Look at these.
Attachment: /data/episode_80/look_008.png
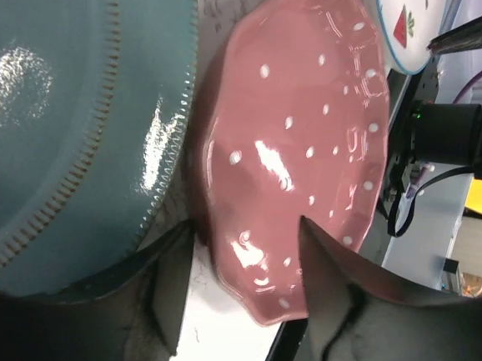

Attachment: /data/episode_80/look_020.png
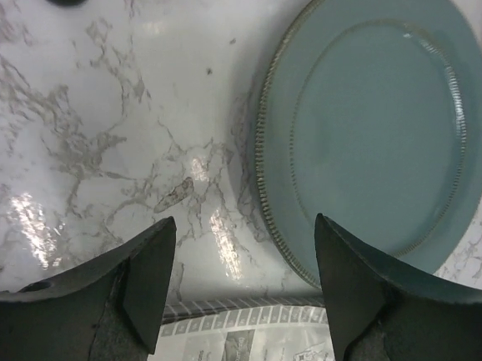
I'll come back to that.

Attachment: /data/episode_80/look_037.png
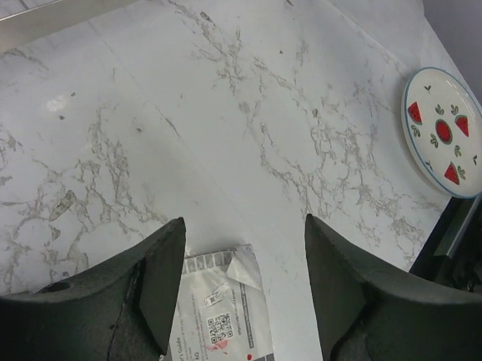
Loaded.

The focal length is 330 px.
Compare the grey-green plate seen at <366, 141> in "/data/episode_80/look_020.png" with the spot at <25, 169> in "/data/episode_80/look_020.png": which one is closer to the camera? The nearer one is the spot at <25, 169> in "/data/episode_80/look_020.png".
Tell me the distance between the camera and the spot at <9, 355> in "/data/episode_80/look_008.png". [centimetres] I'd estimate 3.9 centimeters.
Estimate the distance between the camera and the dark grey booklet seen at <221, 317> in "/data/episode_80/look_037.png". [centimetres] Around 27.1 centimeters.
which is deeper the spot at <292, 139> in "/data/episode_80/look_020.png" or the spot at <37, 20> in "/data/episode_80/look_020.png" That's the spot at <292, 139> in "/data/episode_80/look_020.png".
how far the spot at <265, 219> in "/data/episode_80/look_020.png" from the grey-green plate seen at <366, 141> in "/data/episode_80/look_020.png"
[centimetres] Just about 10.5 centimeters.
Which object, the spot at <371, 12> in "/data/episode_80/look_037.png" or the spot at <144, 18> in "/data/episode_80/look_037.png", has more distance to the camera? The spot at <371, 12> in "/data/episode_80/look_037.png" sits farther back.
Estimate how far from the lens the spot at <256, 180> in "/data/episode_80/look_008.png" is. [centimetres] Somewhere near 17.4 centimeters.
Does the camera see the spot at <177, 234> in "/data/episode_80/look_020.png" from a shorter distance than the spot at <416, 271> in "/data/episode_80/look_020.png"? No.
